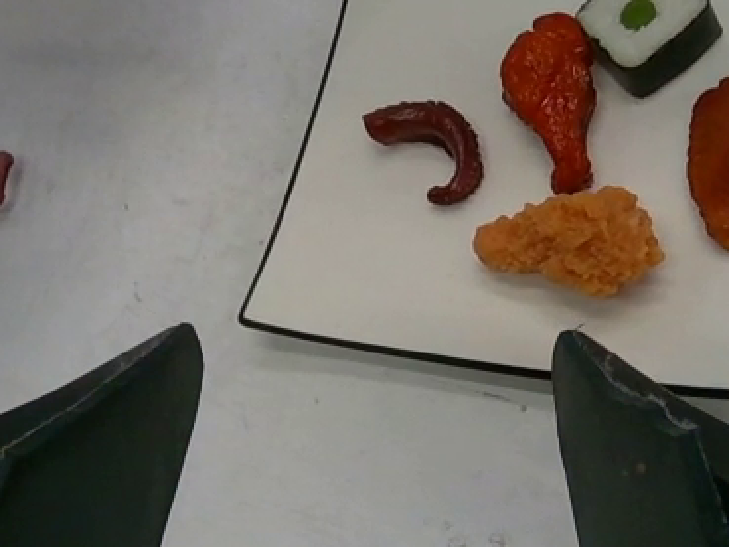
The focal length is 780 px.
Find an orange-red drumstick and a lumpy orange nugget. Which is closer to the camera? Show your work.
Orange-red drumstick: pixel (552, 95), depth ≈ 30.0 cm
Lumpy orange nugget: pixel (577, 243), depth ≈ 26.0 cm
Compare the depths: 26.0 < 30.0
Answer: lumpy orange nugget
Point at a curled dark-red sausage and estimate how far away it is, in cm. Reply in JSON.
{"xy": [457, 139], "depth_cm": 32.6}
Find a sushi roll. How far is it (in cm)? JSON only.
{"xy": [648, 24], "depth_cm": 29.5}
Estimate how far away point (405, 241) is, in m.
0.329
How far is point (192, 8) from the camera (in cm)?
45.9
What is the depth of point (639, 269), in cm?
26.0
